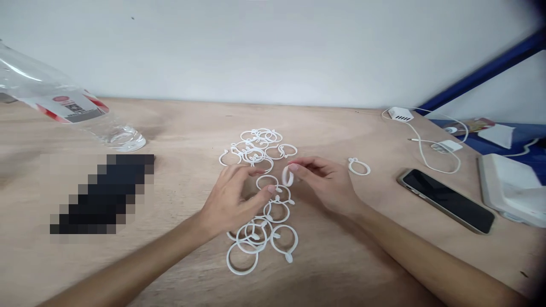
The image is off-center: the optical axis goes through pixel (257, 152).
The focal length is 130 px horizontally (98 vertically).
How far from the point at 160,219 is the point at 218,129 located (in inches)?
10.56

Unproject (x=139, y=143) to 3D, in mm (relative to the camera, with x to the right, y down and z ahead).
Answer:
(-259, -26, 289)

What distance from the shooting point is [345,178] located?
0.179 metres

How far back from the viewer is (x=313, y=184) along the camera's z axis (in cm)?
18.1

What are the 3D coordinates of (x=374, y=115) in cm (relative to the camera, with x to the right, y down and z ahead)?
(41.2, -17.1, 46.7)

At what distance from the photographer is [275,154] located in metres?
0.321

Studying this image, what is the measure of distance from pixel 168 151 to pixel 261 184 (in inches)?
8.94

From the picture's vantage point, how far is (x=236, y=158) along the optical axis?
300 millimetres

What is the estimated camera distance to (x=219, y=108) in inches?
16.00

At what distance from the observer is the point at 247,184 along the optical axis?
0.843 feet

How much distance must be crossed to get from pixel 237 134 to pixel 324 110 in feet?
1.091

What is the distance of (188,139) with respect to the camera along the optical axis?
32.1cm

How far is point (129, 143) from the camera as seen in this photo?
280 millimetres

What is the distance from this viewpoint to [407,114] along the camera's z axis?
461 mm

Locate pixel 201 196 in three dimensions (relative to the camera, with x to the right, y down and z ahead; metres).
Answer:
(-0.100, 0.104, 0.234)

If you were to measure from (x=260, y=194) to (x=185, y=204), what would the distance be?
144 millimetres
